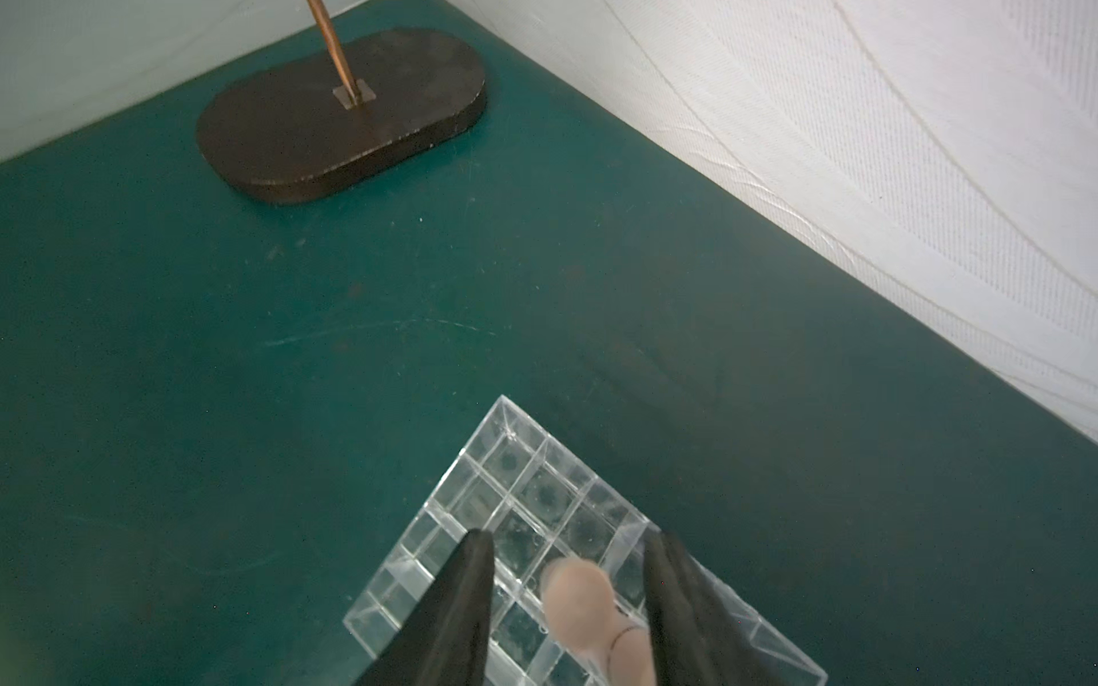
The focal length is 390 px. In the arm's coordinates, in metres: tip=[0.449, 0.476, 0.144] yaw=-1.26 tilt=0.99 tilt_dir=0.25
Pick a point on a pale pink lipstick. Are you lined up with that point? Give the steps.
Pale pink lipstick: at (578, 599)
Spot straight below the gripper: (538, 563)
Error right in the picture ≈ 0.005 m
Error up in the picture ≈ -0.009 m
Picture right, in the arm's axes = (cos(yaw), sin(yaw)) = (cos(-1.26), sin(-1.26)) = (0.306, -0.952)
Picture up, in the arm's axes = (-sin(yaw), cos(yaw)) = (0.952, 0.306)
Move = error right * picture right + error up * picture up = 0.005 * (0.306, -0.952) + (-0.009) * (0.952, 0.306) = (-0.007, -0.008) m
Goal = tip + move = (0.449, 0.476) + (-0.007, -0.008) = (0.442, 0.468) m
Distance to move = sqrt((-0.007)^2 + (-0.008)^2) = 0.011 m
Lined up (within 0.02 m)? 0.011 < 0.02, so yes
